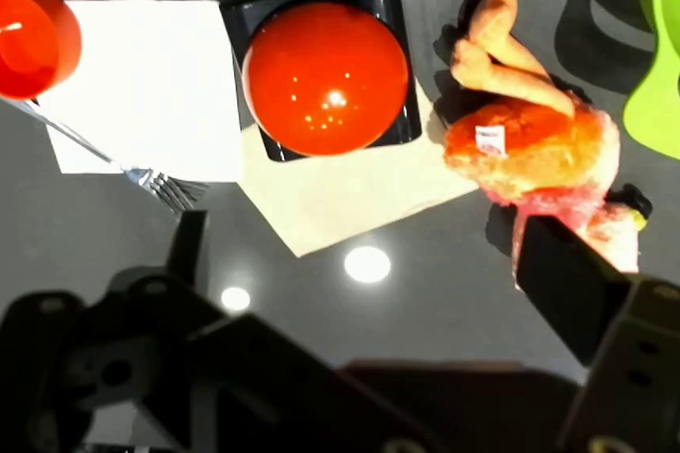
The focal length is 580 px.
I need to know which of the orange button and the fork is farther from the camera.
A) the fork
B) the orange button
A)
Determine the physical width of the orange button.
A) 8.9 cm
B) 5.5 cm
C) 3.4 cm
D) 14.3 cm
A)
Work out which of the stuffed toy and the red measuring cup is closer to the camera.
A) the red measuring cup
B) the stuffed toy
B)
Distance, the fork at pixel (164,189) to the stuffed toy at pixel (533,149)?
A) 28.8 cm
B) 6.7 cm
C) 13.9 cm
A)
